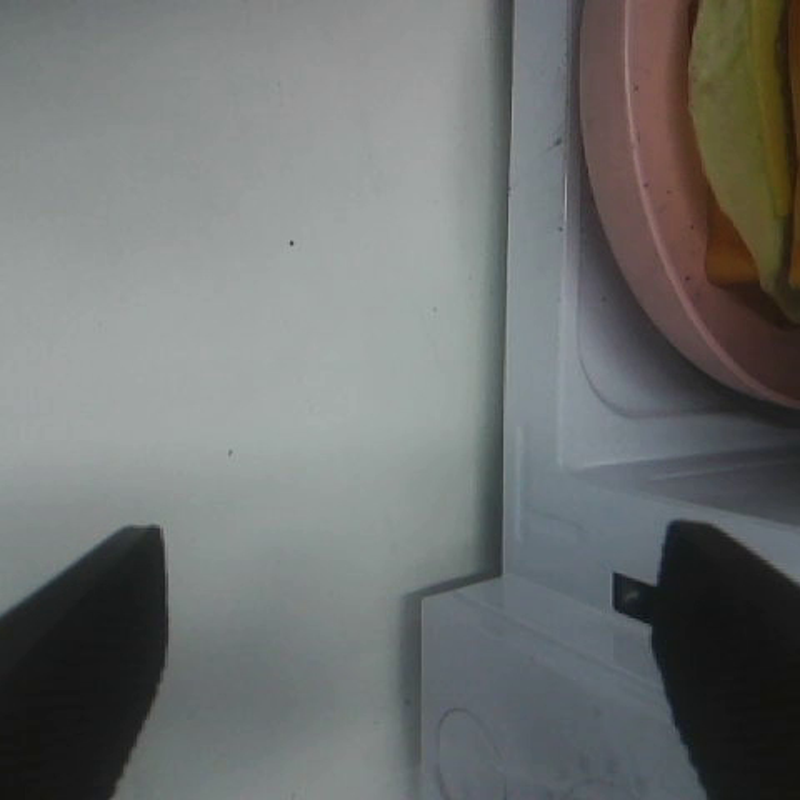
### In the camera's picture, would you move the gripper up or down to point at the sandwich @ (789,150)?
Up, in the image.

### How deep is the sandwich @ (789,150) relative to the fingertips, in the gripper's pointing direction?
18.9 centimetres from the fingertips.

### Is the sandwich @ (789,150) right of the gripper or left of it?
I'm going with right.

